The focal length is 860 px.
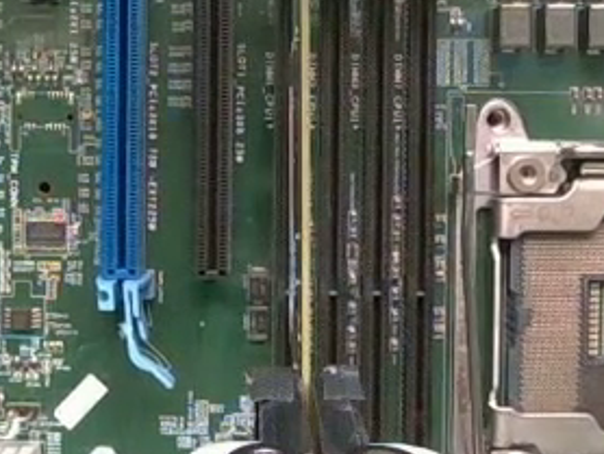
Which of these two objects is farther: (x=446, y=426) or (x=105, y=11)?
(x=446, y=426)

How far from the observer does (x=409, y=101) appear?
0.201 meters

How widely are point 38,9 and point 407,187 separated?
97 millimetres

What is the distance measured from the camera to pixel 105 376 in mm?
206

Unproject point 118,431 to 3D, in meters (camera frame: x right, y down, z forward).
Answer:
(-0.044, 0.048, 0.207)

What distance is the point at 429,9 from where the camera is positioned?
0.198m

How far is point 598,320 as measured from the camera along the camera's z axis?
0.686 feet

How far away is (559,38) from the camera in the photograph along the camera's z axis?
0.199 m

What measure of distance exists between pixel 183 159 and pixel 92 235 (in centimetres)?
2.8

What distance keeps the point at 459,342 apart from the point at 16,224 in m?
0.108

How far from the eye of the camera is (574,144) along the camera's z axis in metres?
0.204

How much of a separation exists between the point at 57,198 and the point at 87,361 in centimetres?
3.9

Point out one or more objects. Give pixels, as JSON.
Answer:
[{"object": "ram", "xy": [307, 168]}]

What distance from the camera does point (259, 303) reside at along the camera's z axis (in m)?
0.206

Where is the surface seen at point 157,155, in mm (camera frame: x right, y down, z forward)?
(-34, -17, 200)

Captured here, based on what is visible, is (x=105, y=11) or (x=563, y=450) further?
(x=563, y=450)

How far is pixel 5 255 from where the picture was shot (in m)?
0.201
